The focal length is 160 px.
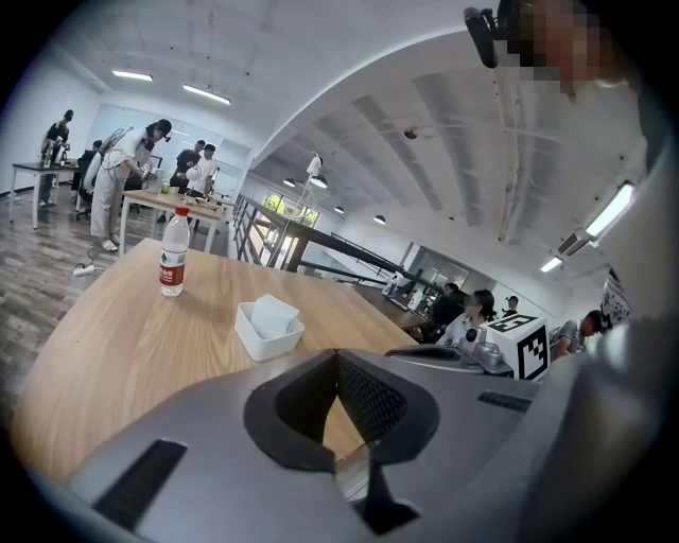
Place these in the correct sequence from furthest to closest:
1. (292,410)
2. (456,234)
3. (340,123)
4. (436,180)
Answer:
(456,234) → (436,180) → (340,123) → (292,410)

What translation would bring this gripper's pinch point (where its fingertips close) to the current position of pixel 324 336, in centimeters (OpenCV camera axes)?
(-5.3, 15.3, 37.4)

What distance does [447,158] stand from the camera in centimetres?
248.6

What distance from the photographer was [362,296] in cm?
112.7

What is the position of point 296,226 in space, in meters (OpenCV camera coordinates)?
(-0.251, -0.272, 0.927)

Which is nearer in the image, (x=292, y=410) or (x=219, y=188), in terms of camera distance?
(x=292, y=410)

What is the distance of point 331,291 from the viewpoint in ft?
2.954

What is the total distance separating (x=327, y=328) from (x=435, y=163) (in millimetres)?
4091

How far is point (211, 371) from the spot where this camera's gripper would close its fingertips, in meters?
0.285

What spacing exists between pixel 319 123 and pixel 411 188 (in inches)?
121.88

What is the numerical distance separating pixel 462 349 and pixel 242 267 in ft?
2.519

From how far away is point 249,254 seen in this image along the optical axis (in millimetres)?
1634

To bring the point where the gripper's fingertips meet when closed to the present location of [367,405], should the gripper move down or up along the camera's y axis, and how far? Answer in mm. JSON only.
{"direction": "down", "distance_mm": 19}

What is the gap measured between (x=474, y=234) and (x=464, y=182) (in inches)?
81.93

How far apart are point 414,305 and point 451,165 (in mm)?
3319

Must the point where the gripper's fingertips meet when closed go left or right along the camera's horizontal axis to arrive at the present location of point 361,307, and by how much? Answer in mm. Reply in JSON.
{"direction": "right", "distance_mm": 121}

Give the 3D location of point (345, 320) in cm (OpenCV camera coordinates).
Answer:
(2.9, 20.5, 64.8)

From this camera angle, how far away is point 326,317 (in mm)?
603

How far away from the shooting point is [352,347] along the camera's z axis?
1.621ft

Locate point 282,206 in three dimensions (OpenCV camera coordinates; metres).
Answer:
(-2.038, -2.404, 5.469)

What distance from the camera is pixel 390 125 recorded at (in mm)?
2377

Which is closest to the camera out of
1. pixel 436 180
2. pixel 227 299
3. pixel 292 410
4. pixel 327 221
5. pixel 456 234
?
pixel 292 410

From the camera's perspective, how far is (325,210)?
6.002 m

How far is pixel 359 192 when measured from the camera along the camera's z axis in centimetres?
587.1

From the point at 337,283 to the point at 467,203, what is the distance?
467.7 centimetres

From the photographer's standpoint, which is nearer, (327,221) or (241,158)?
(241,158)

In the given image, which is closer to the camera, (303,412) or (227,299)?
(303,412)
